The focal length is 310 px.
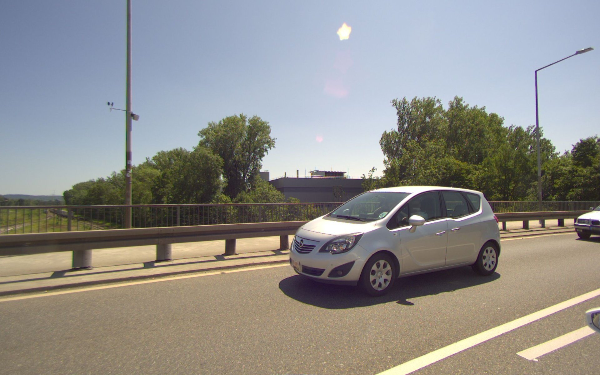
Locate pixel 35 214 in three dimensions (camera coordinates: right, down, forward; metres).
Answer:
(-6.09, 0.54, 7.03)

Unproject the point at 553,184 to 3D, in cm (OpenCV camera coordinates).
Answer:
(3146, -66, 3855)

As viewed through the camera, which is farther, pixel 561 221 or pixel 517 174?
pixel 517 174

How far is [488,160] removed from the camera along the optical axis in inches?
1899

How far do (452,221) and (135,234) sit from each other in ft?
18.3

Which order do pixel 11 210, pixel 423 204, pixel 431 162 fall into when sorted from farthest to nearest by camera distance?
pixel 431 162
pixel 11 210
pixel 423 204

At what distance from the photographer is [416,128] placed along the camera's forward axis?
70697 millimetres

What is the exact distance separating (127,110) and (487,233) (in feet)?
29.8

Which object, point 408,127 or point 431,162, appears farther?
point 408,127

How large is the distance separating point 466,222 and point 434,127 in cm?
7125

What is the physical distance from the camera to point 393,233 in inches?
178

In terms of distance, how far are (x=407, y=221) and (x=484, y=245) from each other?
1.95 m

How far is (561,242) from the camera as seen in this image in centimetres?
881

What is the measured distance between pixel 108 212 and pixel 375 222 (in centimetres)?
691

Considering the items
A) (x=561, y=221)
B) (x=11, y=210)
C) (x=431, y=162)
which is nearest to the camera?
(x=11, y=210)

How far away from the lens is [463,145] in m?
67.9

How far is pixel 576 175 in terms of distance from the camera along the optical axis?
1289 inches

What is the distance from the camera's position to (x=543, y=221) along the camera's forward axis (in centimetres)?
1400

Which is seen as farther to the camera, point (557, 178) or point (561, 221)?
point (557, 178)

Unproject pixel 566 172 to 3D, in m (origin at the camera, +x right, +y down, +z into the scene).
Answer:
(33.26, -2.08, 38.70)

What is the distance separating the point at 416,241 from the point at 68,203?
7.88 metres

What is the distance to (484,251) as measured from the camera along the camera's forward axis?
18.9 ft

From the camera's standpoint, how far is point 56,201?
7258mm
